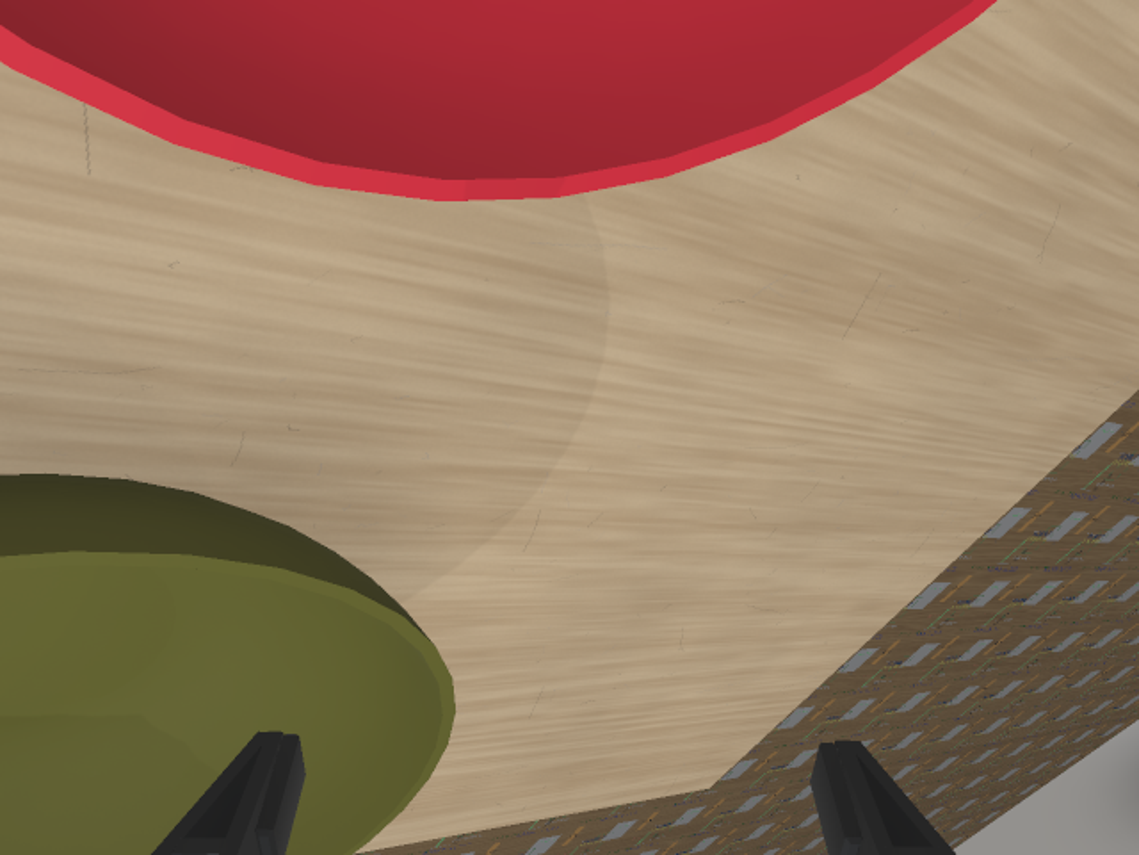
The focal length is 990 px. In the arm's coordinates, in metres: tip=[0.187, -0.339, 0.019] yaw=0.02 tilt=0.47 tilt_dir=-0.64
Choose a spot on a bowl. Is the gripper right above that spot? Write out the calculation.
Bowl: pixel (194, 668)
Spot straight below the gripper: (362, 267)
Offset right in the image ≈ -0.057 m
Offset up in the image ≈ -0.108 m
Image right, in the arm's axes = (cos(yaw), sin(yaw)) = (cos(0.02), sin(0.02)) = (1.000, 0.020)
Image up, in the arm's axes = (-sin(yaw), cos(yaw)) = (-0.020, 1.000)
Move = offset right × image right + offset up × image up = -0.057 × (1.000, 0.020) + (-0.108) × (-0.020, 1.000) = (-0.055, -0.109) m
Target = tip + move = (0.187, -0.339) + (-0.055, -0.109) = (0.132, -0.448) m
Distance to move = √((-0.055)² + (-0.109)²) = 0.122 m
Lined up (within 0.02 m)? 0.122 ≥ 0.02, so no
